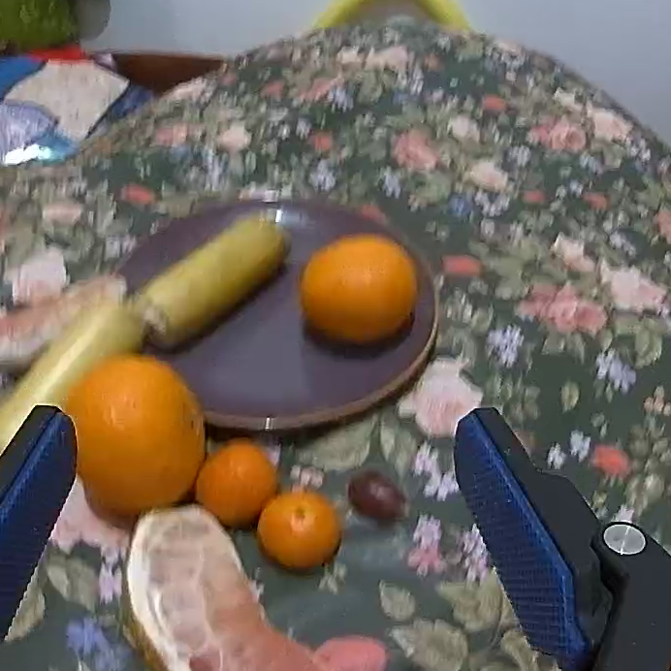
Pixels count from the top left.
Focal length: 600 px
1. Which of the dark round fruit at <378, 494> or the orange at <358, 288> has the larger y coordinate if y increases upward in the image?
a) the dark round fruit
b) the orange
b
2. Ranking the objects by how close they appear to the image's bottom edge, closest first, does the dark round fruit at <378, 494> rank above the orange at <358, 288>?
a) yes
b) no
a
